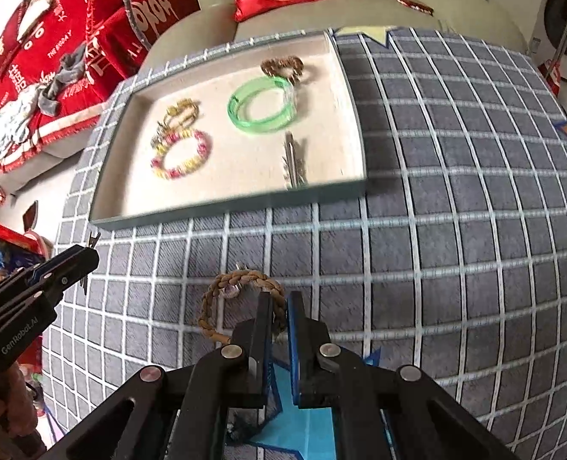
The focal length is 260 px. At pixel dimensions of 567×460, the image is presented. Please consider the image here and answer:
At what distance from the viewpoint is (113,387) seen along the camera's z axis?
20.8 cm

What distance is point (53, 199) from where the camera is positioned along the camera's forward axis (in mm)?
1263

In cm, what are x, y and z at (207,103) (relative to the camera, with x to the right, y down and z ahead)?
(-9.2, -15.4, 28.5)

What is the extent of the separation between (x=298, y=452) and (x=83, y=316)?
11.35 inches

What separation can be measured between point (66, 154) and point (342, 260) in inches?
64.66

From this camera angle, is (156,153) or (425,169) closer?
(425,169)

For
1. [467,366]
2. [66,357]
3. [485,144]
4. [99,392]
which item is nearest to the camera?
[467,366]

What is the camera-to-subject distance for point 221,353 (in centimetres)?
7.2

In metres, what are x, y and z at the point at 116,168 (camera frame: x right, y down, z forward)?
(-0.214, -0.080, 0.284)

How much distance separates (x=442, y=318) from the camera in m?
0.16

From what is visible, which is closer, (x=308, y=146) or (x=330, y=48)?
(x=308, y=146)

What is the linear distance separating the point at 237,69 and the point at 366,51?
0.17m

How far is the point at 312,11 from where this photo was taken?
1.517 feet

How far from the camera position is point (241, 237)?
223 millimetres

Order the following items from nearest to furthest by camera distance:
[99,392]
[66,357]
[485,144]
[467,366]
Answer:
[467,366] → [485,144] → [99,392] → [66,357]

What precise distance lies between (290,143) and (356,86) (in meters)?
0.11

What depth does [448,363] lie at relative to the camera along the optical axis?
150mm

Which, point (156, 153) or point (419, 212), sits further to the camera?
point (156, 153)

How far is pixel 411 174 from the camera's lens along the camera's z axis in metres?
0.20

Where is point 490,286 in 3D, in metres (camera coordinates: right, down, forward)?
(0.164, 0.044, 0.157)

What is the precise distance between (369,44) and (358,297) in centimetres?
30.7

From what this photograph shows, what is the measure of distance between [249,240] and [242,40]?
320 millimetres

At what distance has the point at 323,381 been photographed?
0.07 m
